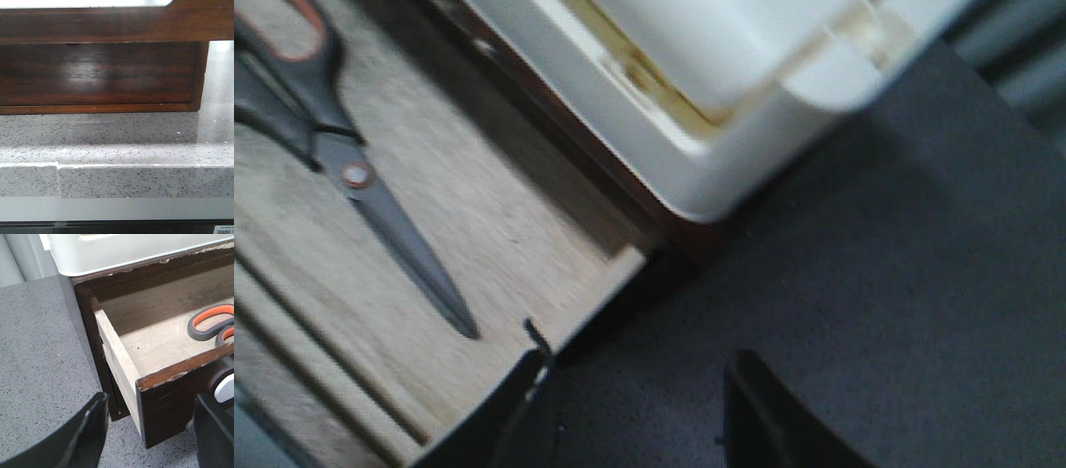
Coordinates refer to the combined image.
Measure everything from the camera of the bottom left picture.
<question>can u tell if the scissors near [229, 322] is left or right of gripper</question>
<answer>right</answer>
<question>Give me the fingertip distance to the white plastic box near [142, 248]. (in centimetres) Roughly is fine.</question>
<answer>14 centimetres</answer>
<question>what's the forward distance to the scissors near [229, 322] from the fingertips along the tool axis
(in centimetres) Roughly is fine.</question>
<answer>17 centimetres</answer>
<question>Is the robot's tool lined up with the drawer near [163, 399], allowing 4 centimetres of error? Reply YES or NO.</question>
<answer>YES</answer>
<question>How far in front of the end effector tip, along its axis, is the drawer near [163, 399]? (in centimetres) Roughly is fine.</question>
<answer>3 centimetres</answer>
